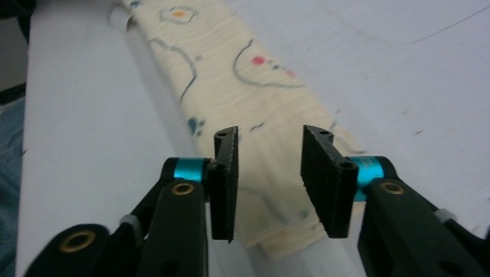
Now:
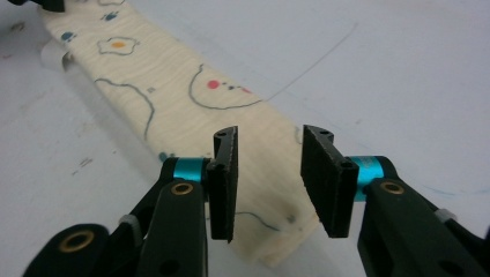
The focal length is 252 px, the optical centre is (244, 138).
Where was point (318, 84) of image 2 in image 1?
[478, 32]
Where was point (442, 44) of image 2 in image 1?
out of view
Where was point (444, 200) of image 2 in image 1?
out of view
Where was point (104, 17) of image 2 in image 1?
out of view
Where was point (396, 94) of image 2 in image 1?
out of view
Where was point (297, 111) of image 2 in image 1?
[455, 52]
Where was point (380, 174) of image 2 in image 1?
on the gripper
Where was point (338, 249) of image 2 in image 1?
out of view
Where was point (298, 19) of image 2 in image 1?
out of view
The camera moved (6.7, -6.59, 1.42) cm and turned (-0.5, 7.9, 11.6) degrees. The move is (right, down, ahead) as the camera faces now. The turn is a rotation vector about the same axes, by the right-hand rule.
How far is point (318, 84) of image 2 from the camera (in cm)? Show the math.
Match in image 1: (478, 32)
Lens distortion: small
Without the rotation = (478, 32) rotated by (0.5, -7.9, -11.6) degrees = (399, 3)
Shift in x = 399 − 318 = 81 px
Pixels from centre = 399 − 244 = 155 px
Depth = (focal length × move right − pixels from centre × move ahead) ÷ shift = (252 × 6.7 − 155 × 1.42) ÷ 81 = (1688.4 − 220.1) ÷ 81 = 1468.3 ÷ 81 = 18.1 cm
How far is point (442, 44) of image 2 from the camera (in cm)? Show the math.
Match in image 1: out of view, so can't triangulate
Depth by eye ≈ 18.2 cm
